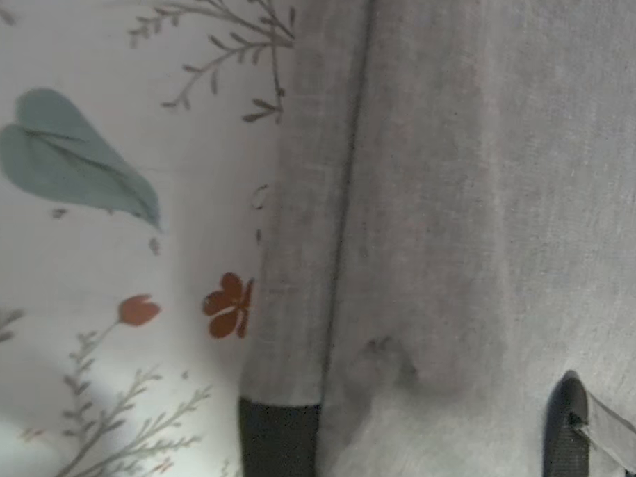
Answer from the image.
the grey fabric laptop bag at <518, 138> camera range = 11 cm
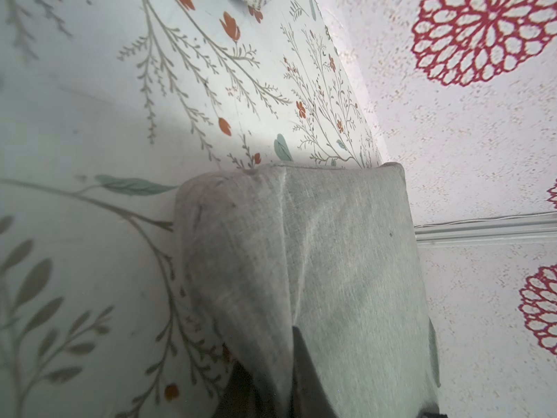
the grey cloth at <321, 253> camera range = 13 cm
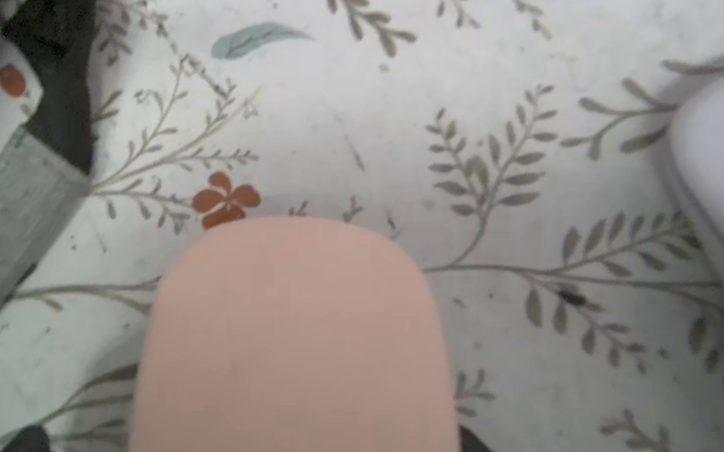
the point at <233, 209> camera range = 11 cm
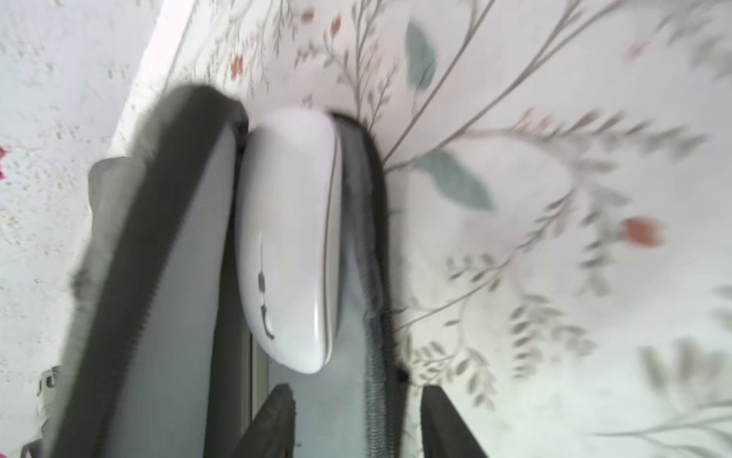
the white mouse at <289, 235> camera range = 14 cm
